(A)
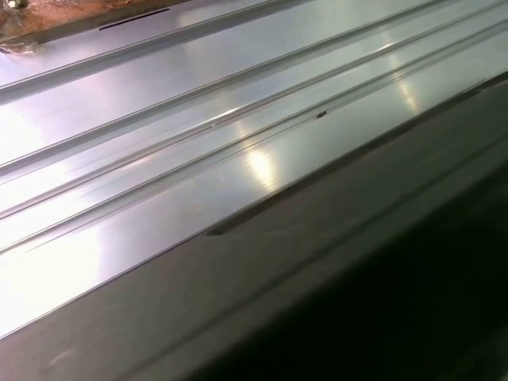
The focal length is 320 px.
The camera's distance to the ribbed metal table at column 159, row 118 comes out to 7.4 inches.
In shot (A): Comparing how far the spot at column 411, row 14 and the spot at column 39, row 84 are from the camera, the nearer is the spot at column 39, row 84.
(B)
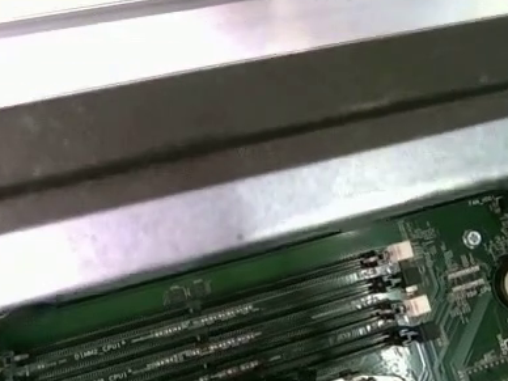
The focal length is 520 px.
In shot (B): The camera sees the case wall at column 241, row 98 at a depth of 2.1 inches.
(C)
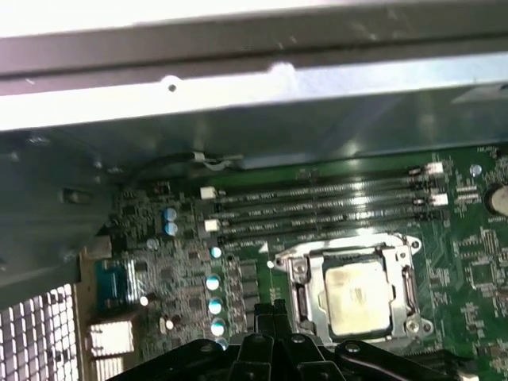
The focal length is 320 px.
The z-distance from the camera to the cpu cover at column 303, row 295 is 8.1 inches.
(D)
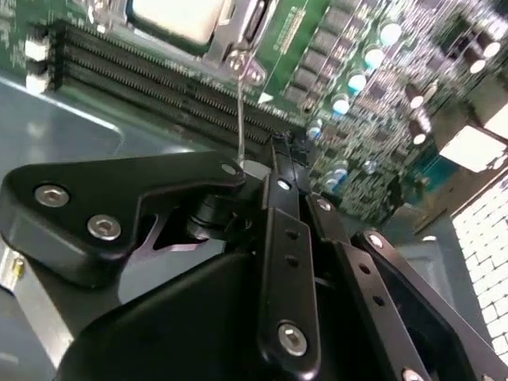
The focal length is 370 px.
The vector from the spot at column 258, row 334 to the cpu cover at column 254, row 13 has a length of 5.7 inches.
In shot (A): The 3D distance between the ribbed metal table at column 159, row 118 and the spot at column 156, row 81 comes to 0.9 inches.
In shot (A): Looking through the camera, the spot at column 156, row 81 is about 7.5 inches away.
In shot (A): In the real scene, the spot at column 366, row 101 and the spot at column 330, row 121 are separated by 1.4 inches, point to point.
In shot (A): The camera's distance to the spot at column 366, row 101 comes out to 9.0 inches.
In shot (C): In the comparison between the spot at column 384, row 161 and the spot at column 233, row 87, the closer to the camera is the spot at column 233, row 87.
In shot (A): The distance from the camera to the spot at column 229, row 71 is 8.0 inches.
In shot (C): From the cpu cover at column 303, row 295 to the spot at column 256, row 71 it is 6.7 inches.
